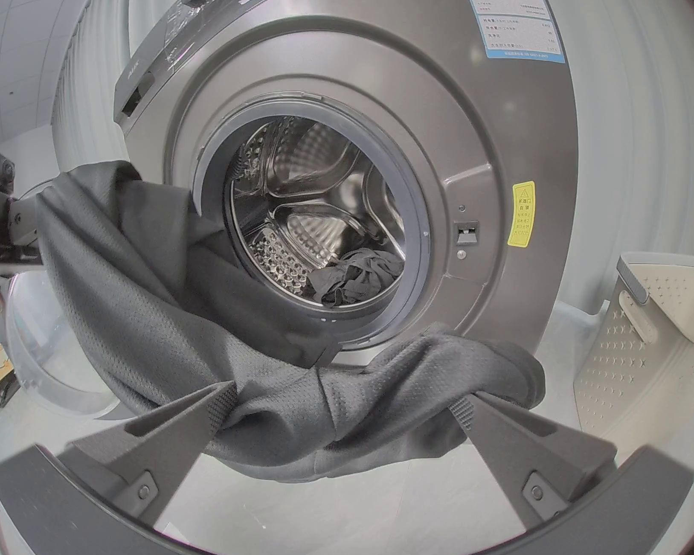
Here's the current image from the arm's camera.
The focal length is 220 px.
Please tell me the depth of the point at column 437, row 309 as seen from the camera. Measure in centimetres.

About 23.6 centimetres.

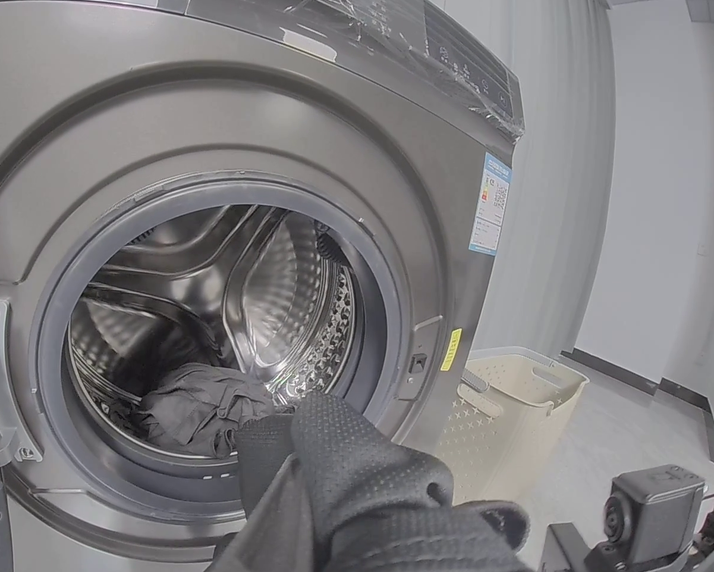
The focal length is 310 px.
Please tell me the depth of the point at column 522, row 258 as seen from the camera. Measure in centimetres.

About 130.1 centimetres.

